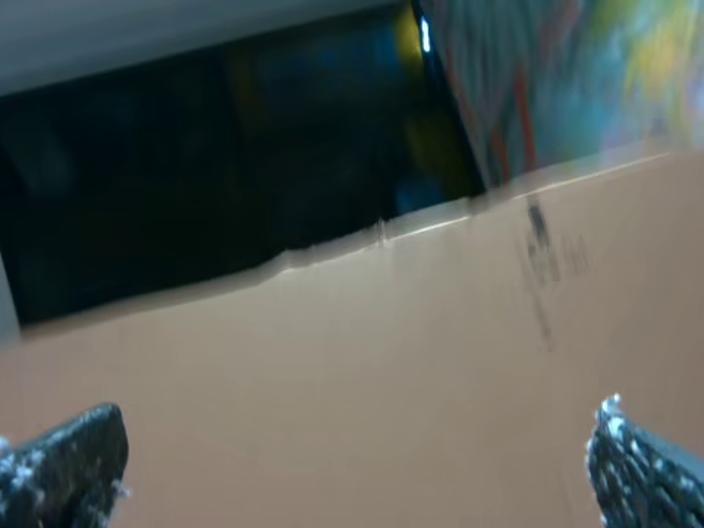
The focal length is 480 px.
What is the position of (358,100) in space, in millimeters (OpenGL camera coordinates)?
(38, 910, -2653)

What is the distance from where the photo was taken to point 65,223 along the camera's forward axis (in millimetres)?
2471

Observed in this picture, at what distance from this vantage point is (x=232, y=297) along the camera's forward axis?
712 mm

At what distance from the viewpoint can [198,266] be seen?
8.125 feet

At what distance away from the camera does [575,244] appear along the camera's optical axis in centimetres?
74.6

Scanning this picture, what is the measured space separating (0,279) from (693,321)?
109.91 inches

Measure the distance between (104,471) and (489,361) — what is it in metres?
0.69

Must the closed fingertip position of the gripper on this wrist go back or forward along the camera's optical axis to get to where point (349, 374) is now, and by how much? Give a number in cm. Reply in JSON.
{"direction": "forward", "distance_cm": 61.1}

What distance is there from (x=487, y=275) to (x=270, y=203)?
77.19 inches

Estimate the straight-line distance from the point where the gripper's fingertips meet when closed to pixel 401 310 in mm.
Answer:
633

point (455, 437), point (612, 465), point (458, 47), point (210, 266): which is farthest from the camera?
point (210, 266)

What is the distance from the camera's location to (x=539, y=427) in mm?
710

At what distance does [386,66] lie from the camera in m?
2.68

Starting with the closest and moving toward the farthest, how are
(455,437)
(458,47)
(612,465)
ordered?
(612,465), (455,437), (458,47)

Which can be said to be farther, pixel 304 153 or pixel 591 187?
pixel 304 153

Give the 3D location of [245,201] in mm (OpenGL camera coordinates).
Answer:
(-562, 331, -2550)

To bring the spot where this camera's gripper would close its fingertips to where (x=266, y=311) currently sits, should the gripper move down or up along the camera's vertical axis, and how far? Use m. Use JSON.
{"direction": "down", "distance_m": 0.037}

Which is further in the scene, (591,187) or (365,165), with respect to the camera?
(365,165)

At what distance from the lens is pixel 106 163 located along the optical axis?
2524 millimetres

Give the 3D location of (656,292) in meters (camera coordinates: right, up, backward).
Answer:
(0.484, -0.045, -0.739)

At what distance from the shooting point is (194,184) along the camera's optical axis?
2.54 m

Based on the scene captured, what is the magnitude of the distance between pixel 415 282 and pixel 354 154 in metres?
1.99

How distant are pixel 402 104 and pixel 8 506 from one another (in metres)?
2.78

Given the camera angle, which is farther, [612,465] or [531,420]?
[531,420]

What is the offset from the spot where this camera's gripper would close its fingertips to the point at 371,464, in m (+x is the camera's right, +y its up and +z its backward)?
(0.027, -0.257, -0.596)

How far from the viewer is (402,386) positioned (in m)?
0.71

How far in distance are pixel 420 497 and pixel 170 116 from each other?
244.7 centimetres
